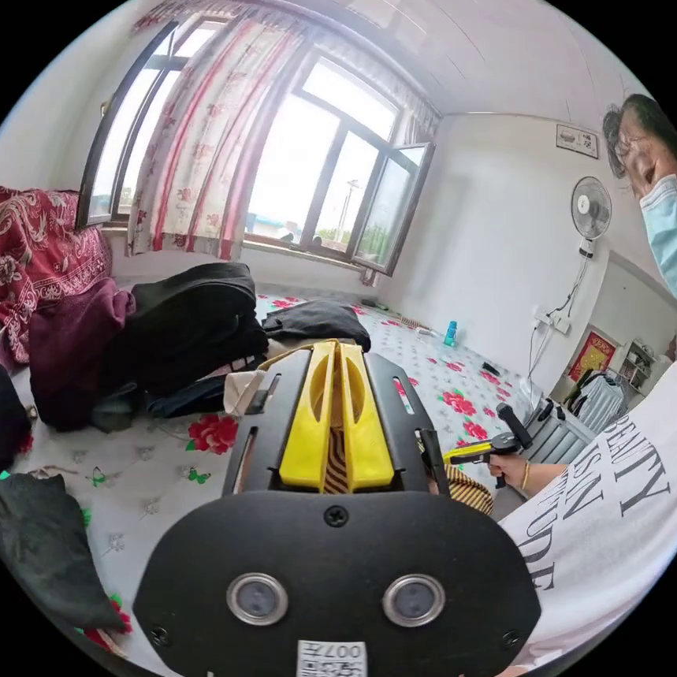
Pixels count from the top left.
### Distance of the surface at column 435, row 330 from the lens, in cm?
Approx. 192.8 cm

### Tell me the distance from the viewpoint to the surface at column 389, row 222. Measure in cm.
Approx. 190.0 cm

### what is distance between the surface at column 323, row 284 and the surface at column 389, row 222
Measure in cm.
Approx. 86.5 cm

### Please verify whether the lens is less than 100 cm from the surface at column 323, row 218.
No

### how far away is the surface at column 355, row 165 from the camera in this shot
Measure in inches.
Approx. 67.6 in

